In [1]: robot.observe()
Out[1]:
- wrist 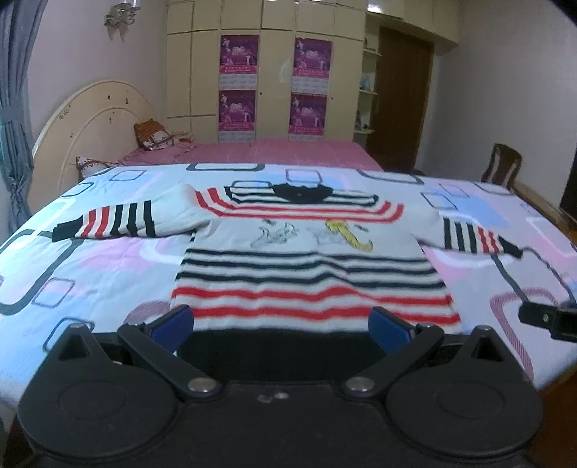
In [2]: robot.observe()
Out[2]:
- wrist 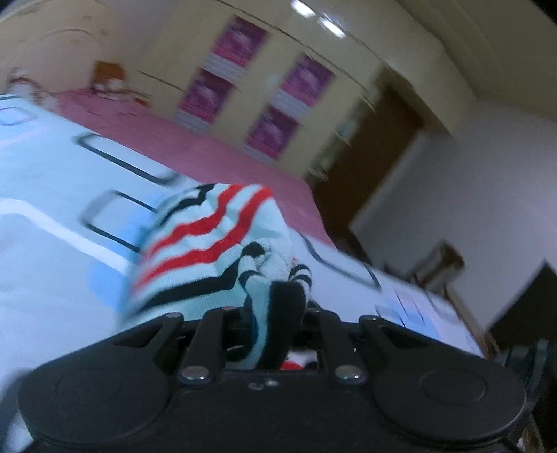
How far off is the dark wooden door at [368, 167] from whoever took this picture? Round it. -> Roughly 123 inches
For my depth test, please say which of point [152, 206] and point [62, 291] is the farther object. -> Point [152, 206]
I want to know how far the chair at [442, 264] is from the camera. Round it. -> Roughly 82 inches
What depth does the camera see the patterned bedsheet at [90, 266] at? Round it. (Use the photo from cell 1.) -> Roughly 14 inches
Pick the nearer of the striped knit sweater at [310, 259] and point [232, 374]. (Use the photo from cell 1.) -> Point [232, 374]
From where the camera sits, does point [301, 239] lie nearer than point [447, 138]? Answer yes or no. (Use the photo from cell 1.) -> Yes
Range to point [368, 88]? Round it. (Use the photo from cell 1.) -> Roughly 109 inches
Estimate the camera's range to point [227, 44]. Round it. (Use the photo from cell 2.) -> Roughly 74 inches
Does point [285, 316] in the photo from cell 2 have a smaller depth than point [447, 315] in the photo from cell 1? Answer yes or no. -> Yes
